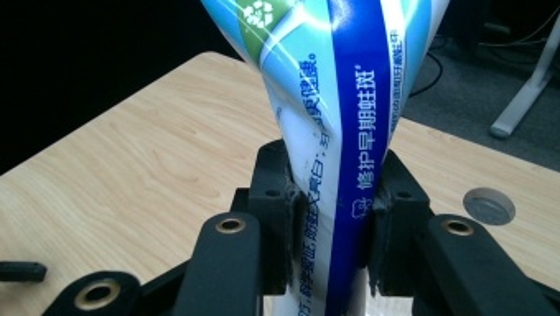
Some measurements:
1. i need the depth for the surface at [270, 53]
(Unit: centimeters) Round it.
around 7cm
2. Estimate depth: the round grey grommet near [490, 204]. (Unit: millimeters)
around 369mm
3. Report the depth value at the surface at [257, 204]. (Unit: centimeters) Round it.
around 8cm
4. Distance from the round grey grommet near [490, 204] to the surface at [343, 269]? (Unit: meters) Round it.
around 0.35m
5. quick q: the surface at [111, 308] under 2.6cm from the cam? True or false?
false
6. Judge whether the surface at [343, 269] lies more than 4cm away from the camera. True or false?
true
